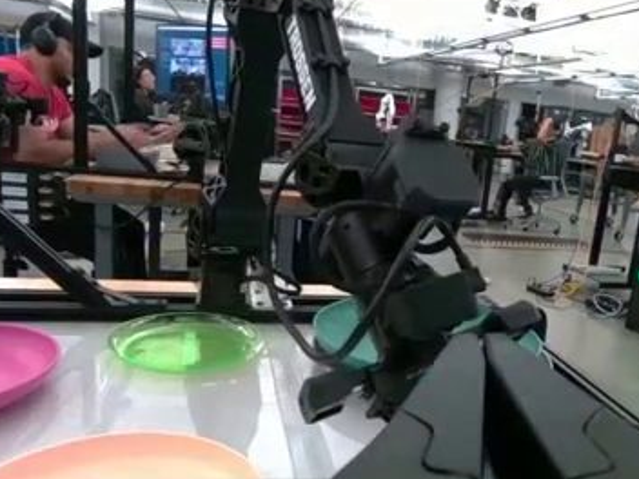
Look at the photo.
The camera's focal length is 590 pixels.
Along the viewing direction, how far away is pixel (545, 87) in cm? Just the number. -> 548
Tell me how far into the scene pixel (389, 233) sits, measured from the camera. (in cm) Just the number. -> 42
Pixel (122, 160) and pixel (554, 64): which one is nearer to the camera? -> pixel (122, 160)
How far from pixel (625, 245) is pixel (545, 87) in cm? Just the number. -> 172
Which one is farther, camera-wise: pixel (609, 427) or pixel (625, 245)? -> pixel (625, 245)
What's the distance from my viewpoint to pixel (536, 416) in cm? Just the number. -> 7
